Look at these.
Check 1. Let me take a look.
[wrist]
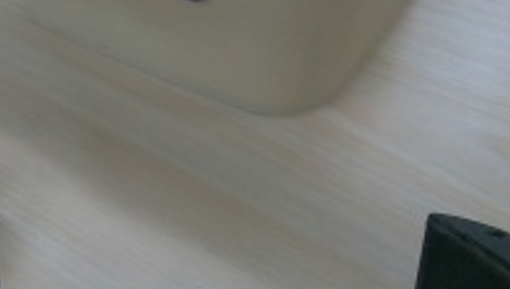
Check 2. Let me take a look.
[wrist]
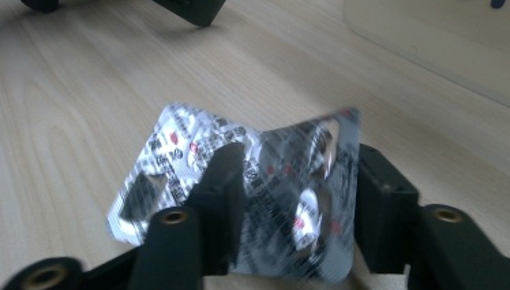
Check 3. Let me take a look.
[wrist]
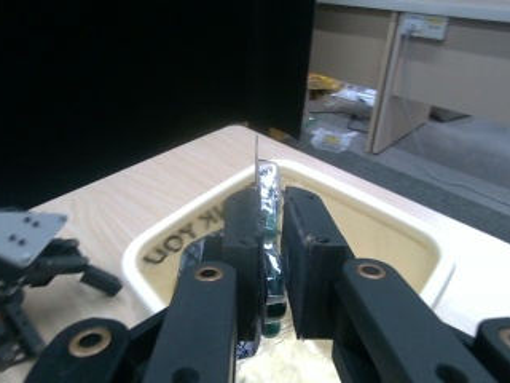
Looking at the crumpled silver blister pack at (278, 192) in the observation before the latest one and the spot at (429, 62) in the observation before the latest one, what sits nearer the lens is the crumpled silver blister pack at (278, 192) in the observation before the latest one.
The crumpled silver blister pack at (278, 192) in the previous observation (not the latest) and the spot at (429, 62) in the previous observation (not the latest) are 0.108 meters apart.
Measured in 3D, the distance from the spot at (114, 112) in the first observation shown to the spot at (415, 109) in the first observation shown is 0.104 meters.
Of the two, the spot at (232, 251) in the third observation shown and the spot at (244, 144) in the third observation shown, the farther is the spot at (244, 144) in the third observation shown.
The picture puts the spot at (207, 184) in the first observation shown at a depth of 0.172 meters.
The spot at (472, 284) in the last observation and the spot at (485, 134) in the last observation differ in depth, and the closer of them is the spot at (472, 284) in the last observation.
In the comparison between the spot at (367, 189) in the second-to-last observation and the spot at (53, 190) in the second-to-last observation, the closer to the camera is the spot at (367, 189) in the second-to-last observation.
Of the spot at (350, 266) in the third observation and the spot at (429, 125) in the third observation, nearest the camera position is the spot at (350, 266) in the third observation.
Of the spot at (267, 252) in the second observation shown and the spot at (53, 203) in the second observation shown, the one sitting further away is the spot at (53, 203) in the second observation shown.
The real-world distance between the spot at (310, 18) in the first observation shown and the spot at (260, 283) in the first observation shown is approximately 0.076 meters.
